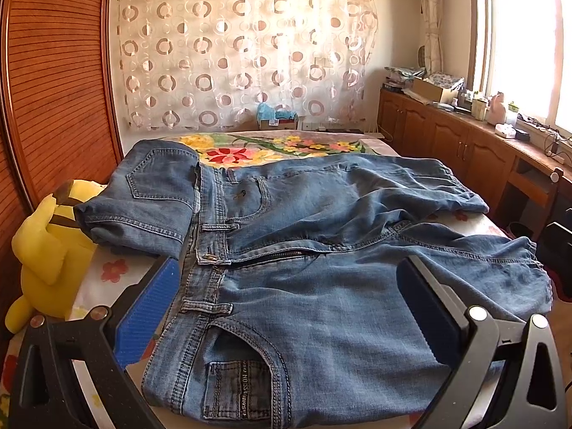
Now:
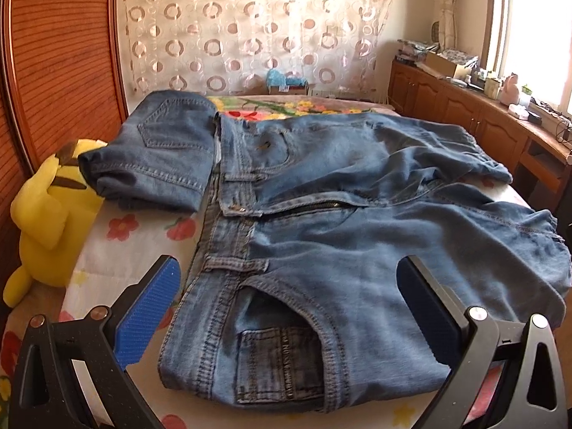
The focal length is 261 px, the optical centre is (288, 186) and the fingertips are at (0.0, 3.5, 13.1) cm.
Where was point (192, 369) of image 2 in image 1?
[168, 390]
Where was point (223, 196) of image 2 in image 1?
[200, 245]
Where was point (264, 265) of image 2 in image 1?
[229, 309]
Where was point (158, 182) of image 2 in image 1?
[142, 233]
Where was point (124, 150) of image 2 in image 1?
[113, 204]
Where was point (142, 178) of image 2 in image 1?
[129, 230]
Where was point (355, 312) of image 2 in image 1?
[303, 350]
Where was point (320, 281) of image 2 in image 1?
[276, 323]
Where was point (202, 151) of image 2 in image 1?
[183, 203]
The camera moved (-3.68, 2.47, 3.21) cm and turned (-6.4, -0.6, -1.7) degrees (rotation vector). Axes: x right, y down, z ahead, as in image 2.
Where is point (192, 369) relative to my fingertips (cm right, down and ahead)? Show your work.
Same point in image 1: (168, 390)
Lens distortion: too large to triangulate
Depth by eye ≈ 13.1 cm
Right of the camera ≈ -6.2 cm
Down from the camera ≈ 12.0 cm
From the fingertips = (right, down, depth) - fingertips = (-6.2, 12.0, 13.1) - (0.0, 3.5, 13.1) = (-6.2, 8.5, 0.0) cm
Between the fingers? no
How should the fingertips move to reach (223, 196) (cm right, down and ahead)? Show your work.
Same point in image 1: (200, 245)
Lens distortion: too large to triangulate
Depth by eye ≈ 28.1 cm
Right of the camera = (x - centre x) · depth / focal length = (223 - 288) · 28.1 / 261 = -7.0 cm
Down from the camera = (y - centre y) · depth / focal length = (196 - 186) · 28.1 / 261 = 1.1 cm
From the fingertips = (right, down, depth) - fingertips = (-7.0, 1.1, 28.1) - (0.0, 3.5, 13.1) = (-7.0, -2.4, 15.0) cm
Between the fingers? no
